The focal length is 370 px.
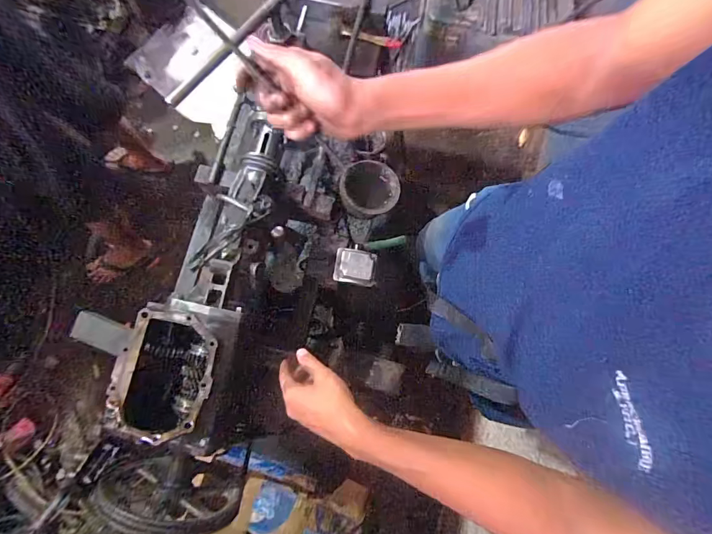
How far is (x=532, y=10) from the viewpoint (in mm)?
1202

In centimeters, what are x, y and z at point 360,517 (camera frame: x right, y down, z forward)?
(1.4, 84.2, 124.4)

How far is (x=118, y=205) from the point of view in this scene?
57.09 inches

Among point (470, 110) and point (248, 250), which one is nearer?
point (470, 110)

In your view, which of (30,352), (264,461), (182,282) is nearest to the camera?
(182,282)

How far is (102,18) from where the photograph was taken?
139.2 centimetres

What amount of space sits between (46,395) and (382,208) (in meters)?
1.406

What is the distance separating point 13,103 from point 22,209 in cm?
35.0

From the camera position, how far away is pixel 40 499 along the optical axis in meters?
1.215

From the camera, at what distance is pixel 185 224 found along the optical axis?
5.222 ft

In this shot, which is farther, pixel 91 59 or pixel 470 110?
pixel 91 59

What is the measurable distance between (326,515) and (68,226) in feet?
4.553

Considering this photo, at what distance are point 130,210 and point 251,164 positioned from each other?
1.046 meters

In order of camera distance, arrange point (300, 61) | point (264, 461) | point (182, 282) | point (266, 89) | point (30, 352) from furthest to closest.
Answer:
1. point (30, 352)
2. point (264, 461)
3. point (182, 282)
4. point (266, 89)
5. point (300, 61)

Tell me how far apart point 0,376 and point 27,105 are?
94.1 centimetres

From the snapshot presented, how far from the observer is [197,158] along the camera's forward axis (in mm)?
1552

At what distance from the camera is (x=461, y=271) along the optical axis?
1.692 feet

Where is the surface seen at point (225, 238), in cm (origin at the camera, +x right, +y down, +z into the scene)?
(-23.2, -5.0, 65.5)

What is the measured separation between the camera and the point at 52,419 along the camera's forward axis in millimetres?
1317

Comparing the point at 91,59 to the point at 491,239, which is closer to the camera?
the point at 491,239

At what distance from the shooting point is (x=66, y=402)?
134.0 centimetres

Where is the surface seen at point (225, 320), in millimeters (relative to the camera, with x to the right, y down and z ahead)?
(-221, 90, 626)

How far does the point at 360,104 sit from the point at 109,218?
57.66 inches
